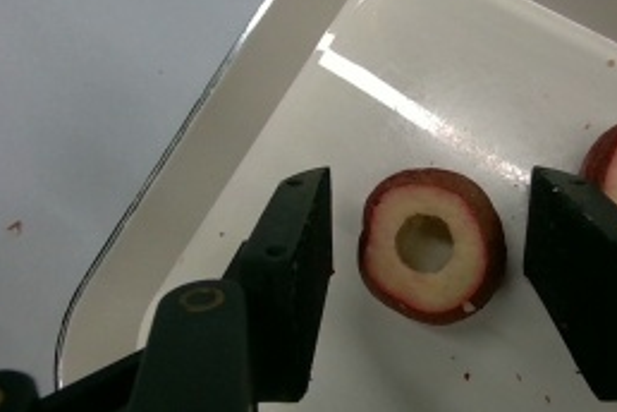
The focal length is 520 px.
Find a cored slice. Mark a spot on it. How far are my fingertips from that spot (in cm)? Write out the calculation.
Where the fingertips would meet: pixel (427, 202), depth ≈ 11.2 cm
Cored slice: pixel (431, 245), depth ≈ 10.1 cm
Forward = object depth − fingertip depth = 10.1 − 11.2 = -1.1 cm
Right of the fingertips ≈ 0.0 cm
Down from the fingertips ≈ 0.8 cm
Total distance = √(forward² + right² + down²) = √((-1.1)² + 0.0² + 0.8²) = 1.4 cm
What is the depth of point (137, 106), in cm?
14.4
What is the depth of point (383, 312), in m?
0.116
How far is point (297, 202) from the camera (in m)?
0.085
